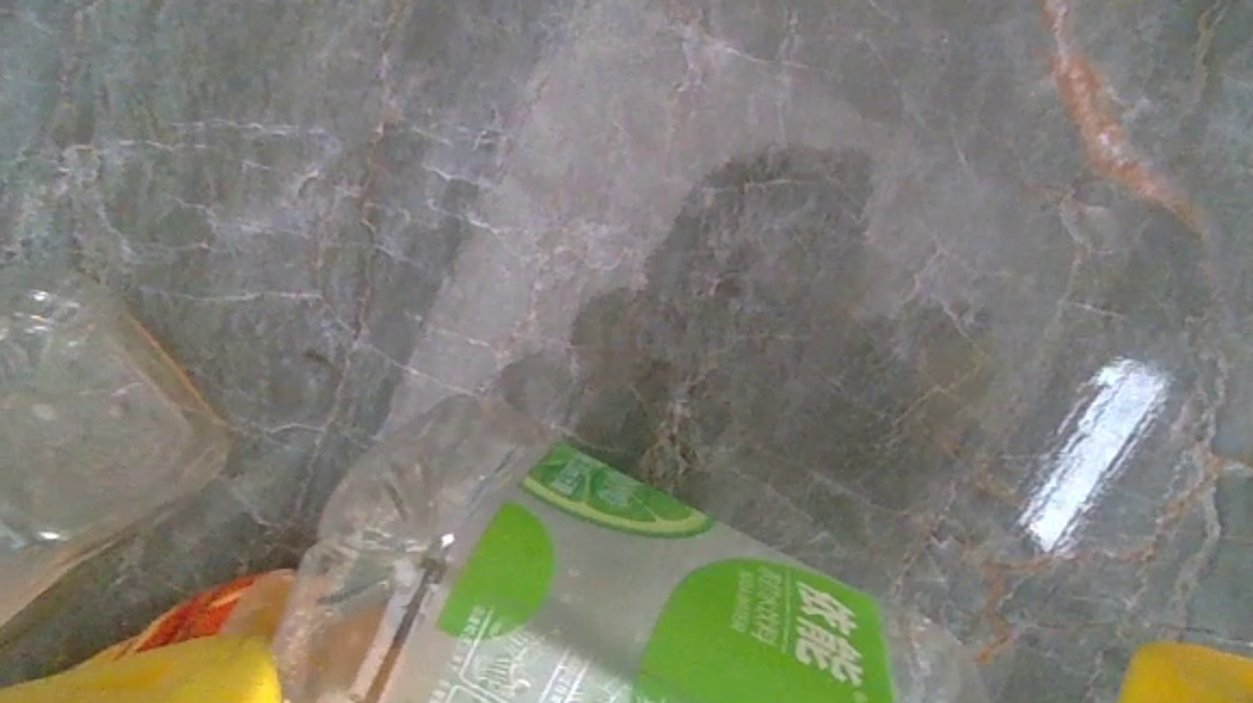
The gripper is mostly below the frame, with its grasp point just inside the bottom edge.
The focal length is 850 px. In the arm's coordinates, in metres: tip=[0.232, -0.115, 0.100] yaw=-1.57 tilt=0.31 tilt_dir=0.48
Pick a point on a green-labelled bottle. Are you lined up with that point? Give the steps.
Green-labelled bottle: pixel (710, 680)
Where the gripper would land: (759, 452)
Gap right in the image ~ -0.003 m
Gap up in the image ~ -0.020 m
Image right, in the arm's axes = (cos(yaw), sin(yaw)) = (cos(-1.57), sin(-1.57)) = (0.001, -1.000)
Image up, in the arm's axes = (-sin(yaw), cos(yaw)) = (1.000, 0.001)
Move = gap right * image right + gap up * image up = -0.003 * (0.001, -1.000) + (-0.020) * (1.000, 0.001) = (-0.020, 0.003) m
Target = tip + move = (0.232, -0.115) + (-0.020, 0.003) = (0.212, -0.112) m
Distance to move = sqrt((-0.020)**2 + 0.003**2) = 0.02022 m
Lined up (within 0.02 m)? 0.02022 >= 0.02, so no
